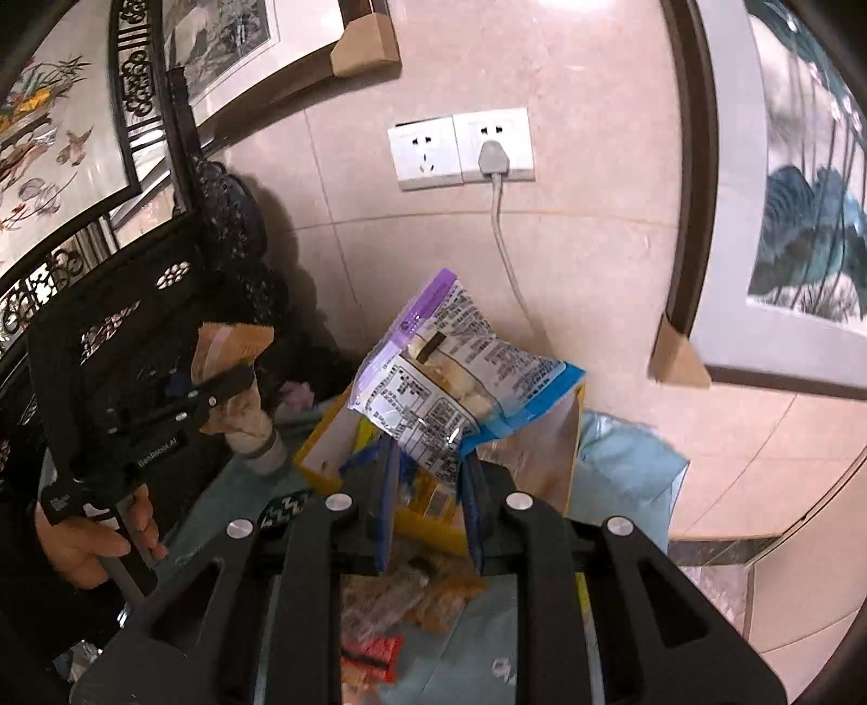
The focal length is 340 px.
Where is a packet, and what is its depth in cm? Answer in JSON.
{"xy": [440, 383], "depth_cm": 12.7}
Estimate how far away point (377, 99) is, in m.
0.323
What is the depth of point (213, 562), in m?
0.055
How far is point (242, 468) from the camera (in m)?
0.508
